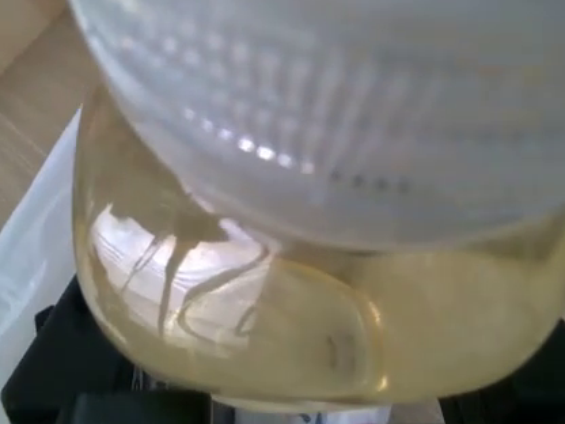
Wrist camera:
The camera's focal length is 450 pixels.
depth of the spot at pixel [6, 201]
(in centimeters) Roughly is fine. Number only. 40
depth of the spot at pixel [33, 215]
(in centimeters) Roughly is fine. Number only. 22
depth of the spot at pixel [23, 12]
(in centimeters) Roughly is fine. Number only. 46
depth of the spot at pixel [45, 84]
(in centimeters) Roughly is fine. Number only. 49
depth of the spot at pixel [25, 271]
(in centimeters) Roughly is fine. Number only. 21
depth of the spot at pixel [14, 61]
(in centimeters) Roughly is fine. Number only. 47
